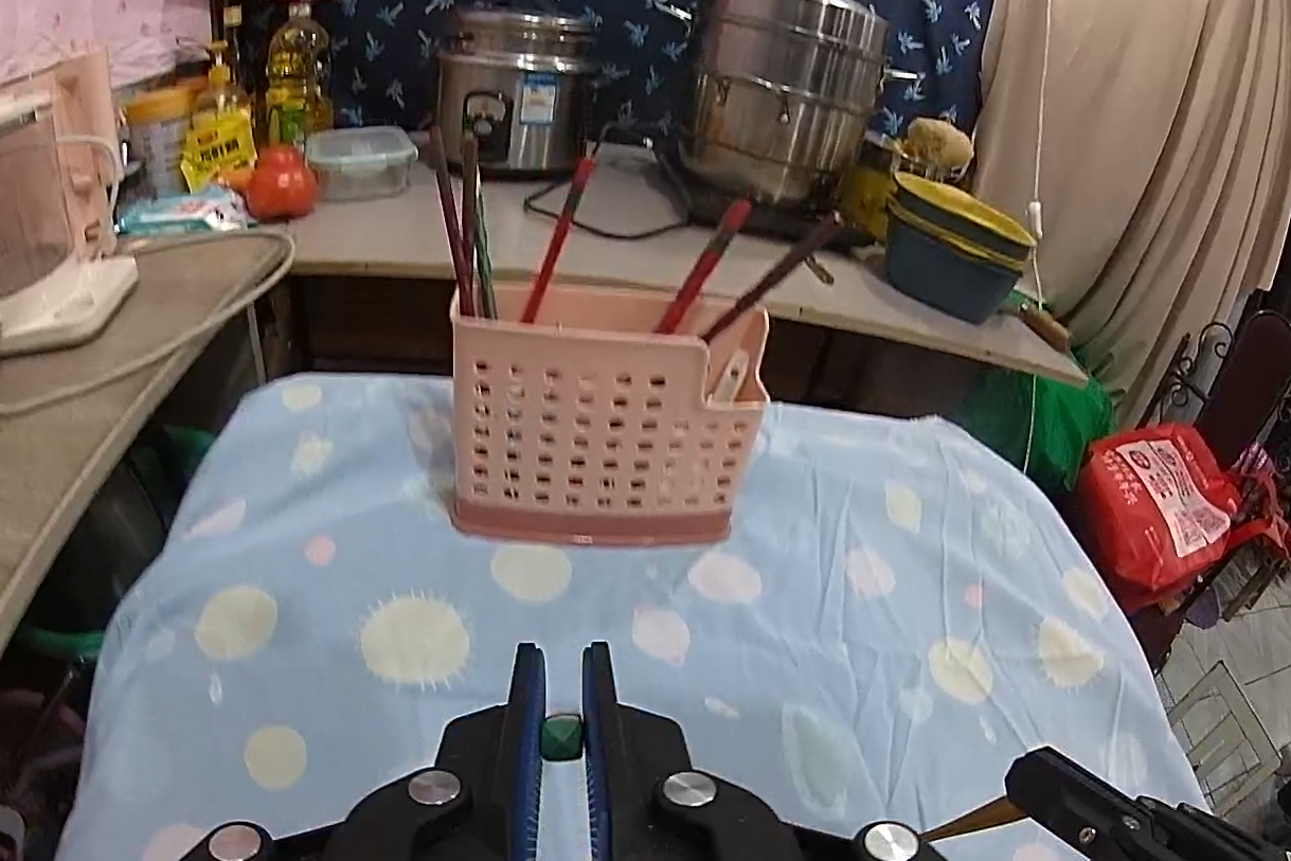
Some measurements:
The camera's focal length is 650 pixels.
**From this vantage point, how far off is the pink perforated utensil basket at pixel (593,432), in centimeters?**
36.6 cm

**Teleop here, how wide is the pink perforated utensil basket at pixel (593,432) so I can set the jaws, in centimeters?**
18.0 cm

